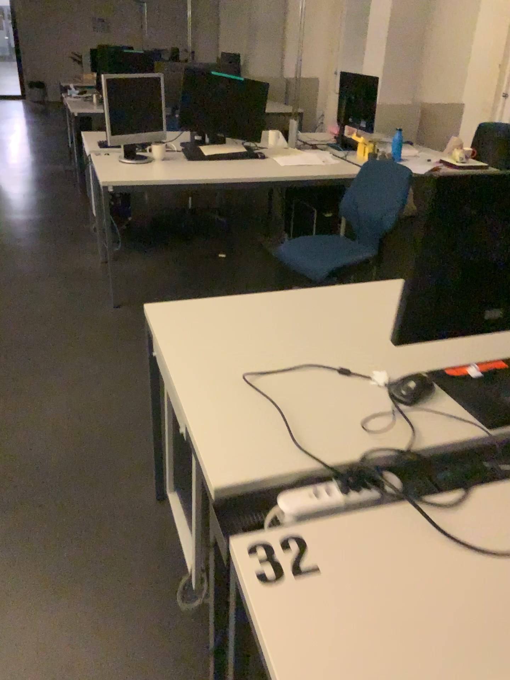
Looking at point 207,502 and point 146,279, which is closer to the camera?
point 207,502

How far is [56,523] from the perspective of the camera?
6.07 feet

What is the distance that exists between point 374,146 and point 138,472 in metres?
3.04

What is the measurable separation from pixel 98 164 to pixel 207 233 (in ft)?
4.35

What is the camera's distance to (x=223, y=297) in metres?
1.73

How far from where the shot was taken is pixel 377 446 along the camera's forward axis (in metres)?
1.12

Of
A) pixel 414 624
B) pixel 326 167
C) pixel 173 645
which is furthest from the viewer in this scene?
pixel 326 167

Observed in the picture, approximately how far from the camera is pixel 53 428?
2.30 metres

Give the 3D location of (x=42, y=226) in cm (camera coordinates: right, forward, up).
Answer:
(-173, 464, 87)

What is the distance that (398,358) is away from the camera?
1.41m

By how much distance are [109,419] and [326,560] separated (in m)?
1.65

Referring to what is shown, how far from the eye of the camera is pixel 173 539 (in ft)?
5.70

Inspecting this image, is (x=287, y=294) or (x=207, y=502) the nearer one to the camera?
(x=207, y=502)

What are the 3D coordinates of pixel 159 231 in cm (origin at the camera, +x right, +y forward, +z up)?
(-75, 450, 80)

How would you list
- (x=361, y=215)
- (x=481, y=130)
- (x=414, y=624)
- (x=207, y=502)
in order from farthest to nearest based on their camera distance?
1. (x=481, y=130)
2. (x=361, y=215)
3. (x=207, y=502)
4. (x=414, y=624)

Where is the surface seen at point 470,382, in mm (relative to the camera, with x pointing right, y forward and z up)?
(498, 1307, -115)

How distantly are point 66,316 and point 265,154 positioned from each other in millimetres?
1685

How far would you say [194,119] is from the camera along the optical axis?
3600 millimetres

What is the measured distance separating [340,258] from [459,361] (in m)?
1.68

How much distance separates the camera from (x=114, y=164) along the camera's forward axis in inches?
133

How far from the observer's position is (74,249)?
419 cm

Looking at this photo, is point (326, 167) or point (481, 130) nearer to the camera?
point (326, 167)

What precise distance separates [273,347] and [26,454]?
48.6 inches
